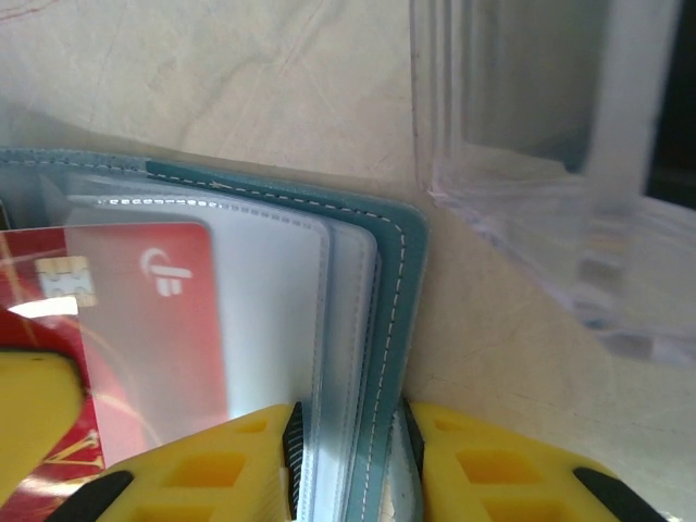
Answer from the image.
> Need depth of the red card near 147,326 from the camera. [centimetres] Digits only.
9.1
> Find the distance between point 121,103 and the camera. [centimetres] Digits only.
8.6
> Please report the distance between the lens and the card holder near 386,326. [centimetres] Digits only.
7.9
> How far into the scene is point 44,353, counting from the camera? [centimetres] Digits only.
8.8
